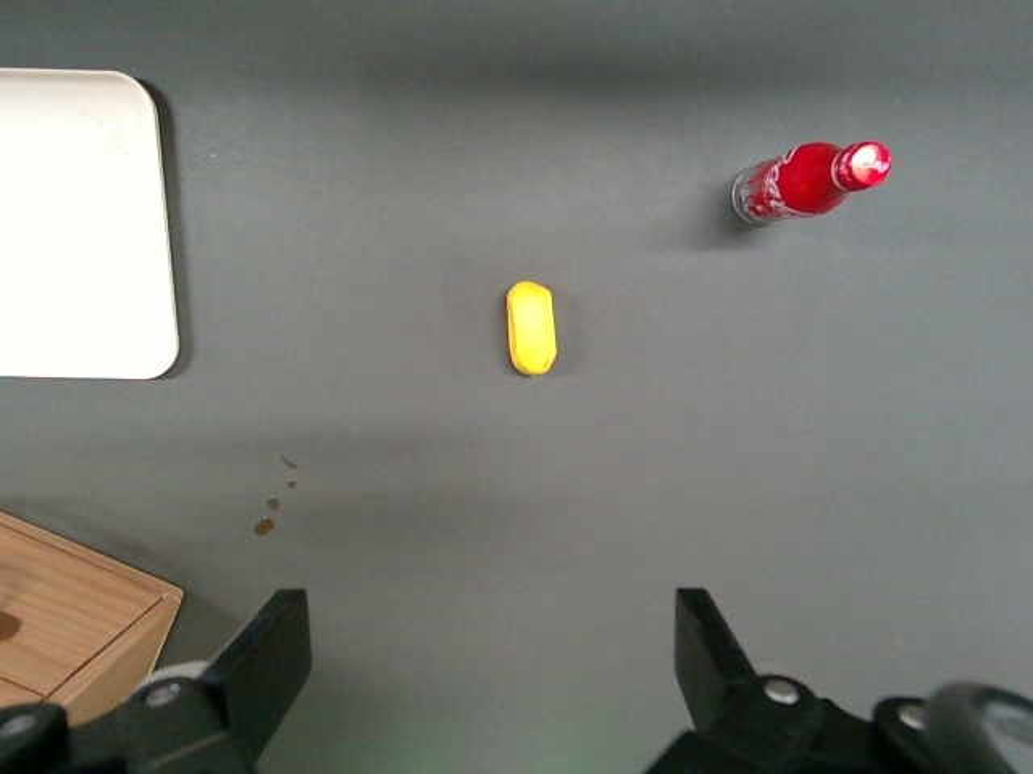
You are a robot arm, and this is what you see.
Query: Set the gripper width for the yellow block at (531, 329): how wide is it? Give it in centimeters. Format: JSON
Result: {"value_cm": 3.9}
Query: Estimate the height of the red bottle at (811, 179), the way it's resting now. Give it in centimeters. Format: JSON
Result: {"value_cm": 18.3}
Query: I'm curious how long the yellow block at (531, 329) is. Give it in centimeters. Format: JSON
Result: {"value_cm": 7.9}
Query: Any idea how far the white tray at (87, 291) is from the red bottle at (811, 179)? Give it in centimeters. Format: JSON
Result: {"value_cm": 61.5}
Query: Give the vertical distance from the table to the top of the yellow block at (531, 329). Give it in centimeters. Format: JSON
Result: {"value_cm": 4.7}
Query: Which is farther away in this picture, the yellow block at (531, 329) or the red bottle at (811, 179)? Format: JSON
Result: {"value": "yellow block"}
